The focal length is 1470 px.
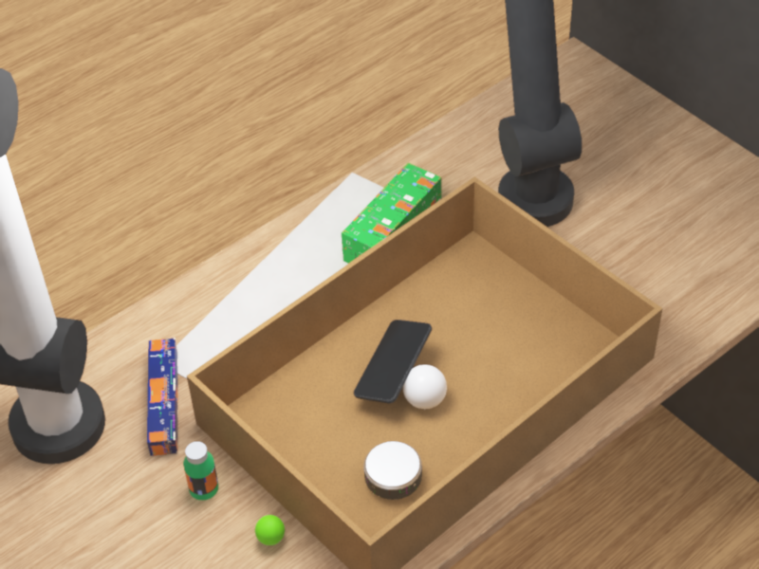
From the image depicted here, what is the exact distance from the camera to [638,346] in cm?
223.7

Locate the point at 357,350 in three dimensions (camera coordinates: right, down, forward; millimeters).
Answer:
(-35, 105, 2332)

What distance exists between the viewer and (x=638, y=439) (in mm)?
3214

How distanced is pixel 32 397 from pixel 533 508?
4.318ft

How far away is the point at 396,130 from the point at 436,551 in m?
1.980

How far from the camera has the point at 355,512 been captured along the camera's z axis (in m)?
2.130

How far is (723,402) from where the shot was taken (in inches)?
121.26

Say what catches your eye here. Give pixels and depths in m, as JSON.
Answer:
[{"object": "box", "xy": [391, 210], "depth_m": 2.440}]

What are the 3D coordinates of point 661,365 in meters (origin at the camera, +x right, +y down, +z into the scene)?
(0.442, 0.127, 2.298)

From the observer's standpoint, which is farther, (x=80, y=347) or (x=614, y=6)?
(x=614, y=6)

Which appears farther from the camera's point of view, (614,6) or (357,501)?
(614,6)

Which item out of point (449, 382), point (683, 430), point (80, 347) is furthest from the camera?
point (683, 430)

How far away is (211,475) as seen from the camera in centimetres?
212.2

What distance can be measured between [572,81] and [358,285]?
0.691 metres

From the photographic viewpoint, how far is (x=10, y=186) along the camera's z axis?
185.4 centimetres

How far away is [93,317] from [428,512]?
1.662 metres

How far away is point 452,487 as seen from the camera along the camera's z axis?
2040 mm

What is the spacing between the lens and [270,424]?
224.0cm
